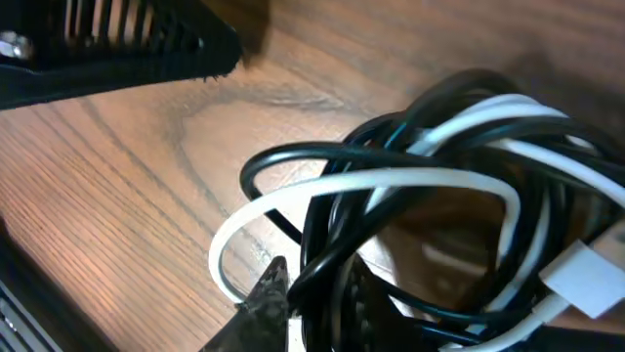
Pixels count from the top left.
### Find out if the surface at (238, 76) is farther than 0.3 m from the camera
No.

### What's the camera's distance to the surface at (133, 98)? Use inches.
6.4 in.

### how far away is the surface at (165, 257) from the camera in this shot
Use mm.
169 mm.

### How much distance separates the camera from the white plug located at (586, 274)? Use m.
0.077 m.

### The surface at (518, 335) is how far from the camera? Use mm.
86 mm.

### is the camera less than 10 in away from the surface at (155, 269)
Yes.

